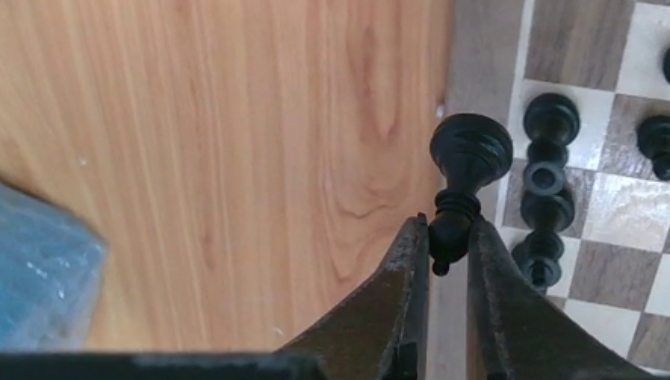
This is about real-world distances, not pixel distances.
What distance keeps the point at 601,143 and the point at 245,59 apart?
0.462 feet

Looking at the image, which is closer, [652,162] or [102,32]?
[652,162]

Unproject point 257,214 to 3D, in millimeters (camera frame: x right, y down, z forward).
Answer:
(-33, 11, 313)

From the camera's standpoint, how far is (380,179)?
0.278 meters

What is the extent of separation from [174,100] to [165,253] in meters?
0.091

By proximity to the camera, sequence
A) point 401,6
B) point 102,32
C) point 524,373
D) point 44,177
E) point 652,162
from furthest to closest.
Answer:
point 44,177, point 102,32, point 401,6, point 652,162, point 524,373

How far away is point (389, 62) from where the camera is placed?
246 millimetres

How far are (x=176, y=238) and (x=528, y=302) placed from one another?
26.7cm

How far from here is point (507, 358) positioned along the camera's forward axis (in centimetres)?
7.2

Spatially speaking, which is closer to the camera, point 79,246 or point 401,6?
point 401,6

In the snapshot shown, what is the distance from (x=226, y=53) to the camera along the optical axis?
26.8 cm

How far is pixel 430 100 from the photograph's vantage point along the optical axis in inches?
9.81

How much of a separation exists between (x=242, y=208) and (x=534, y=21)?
0.552ft

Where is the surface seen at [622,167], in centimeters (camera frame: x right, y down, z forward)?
(9.8, -0.7, 21.0)

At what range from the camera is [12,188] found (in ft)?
1.160

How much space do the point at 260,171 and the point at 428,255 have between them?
185 mm

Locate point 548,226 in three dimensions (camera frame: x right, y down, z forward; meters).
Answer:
(0.073, 0.013, 0.215)

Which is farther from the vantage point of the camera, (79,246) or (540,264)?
(79,246)

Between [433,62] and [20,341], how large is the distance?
0.220 metres

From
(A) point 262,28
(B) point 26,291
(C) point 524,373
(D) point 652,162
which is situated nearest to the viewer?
(C) point 524,373

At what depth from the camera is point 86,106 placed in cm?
30.7

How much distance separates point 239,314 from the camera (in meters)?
0.357

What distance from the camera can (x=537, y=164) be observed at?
18.1 centimetres
